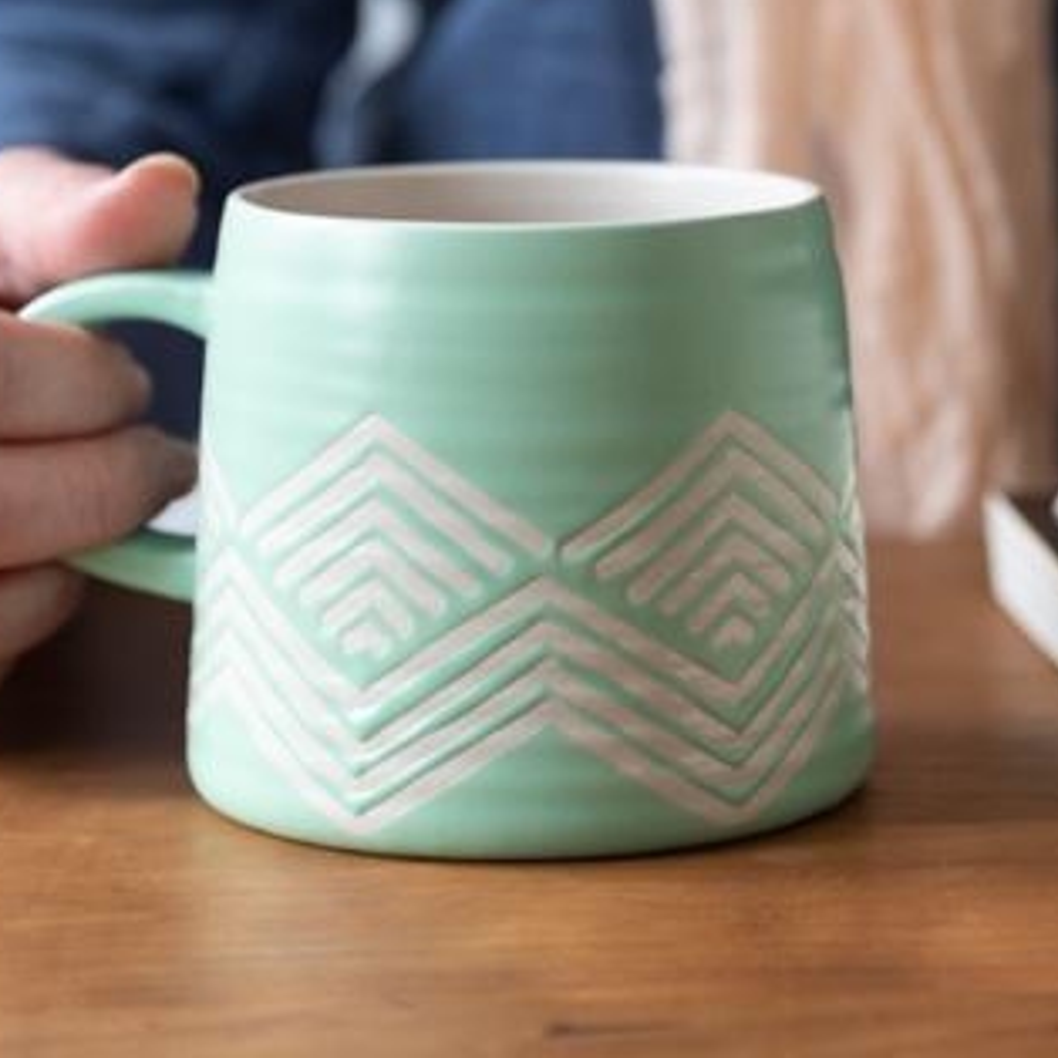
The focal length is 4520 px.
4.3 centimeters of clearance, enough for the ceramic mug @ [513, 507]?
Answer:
nope
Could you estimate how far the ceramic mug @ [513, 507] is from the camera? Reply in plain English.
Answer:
I'd estimate 59.6 centimeters.
